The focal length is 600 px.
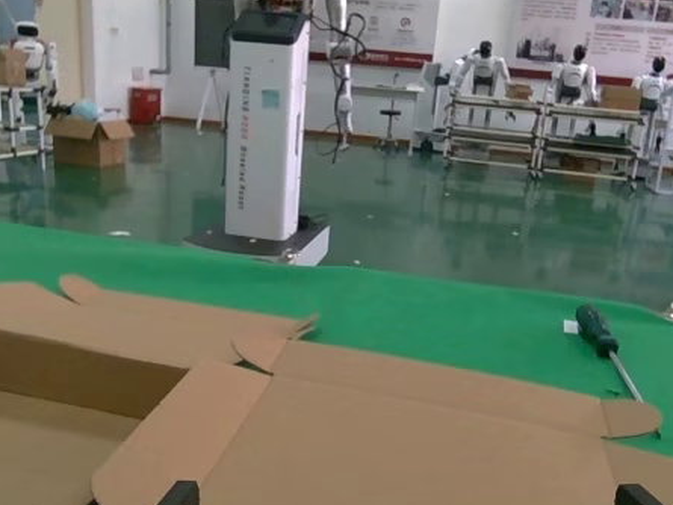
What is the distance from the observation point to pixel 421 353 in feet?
1.999

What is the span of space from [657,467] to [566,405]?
74 mm

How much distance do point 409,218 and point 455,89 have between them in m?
2.570

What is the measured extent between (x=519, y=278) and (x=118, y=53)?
523.4 cm

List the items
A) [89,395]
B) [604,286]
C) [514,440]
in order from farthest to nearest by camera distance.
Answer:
1. [604,286]
2. [89,395]
3. [514,440]

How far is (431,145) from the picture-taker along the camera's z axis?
6.550 meters

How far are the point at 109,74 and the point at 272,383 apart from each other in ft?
22.233

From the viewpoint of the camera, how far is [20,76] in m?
4.893

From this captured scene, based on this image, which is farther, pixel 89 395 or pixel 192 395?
pixel 89 395

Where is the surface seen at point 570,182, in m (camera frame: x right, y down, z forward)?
(2.350, -0.704, 5.834)

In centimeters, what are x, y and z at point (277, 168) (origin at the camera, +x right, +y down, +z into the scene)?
(-25.1, -36.0, 256.1)

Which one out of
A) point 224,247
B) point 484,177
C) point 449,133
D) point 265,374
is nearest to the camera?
point 265,374

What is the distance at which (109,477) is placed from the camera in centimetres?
30.1

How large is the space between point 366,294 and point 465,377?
0.313m

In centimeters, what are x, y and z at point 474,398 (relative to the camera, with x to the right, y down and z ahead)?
(9.8, 10.4, 41.7)

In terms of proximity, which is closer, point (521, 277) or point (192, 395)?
point (192, 395)

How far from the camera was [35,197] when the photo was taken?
4165 millimetres

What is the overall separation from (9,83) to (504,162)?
4.644m

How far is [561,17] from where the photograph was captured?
607.2 cm

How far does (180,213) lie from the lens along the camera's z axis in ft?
13.141

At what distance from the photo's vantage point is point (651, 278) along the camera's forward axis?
3.367 meters

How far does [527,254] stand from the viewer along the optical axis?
11.914 ft

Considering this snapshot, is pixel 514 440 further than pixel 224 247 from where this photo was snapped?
No
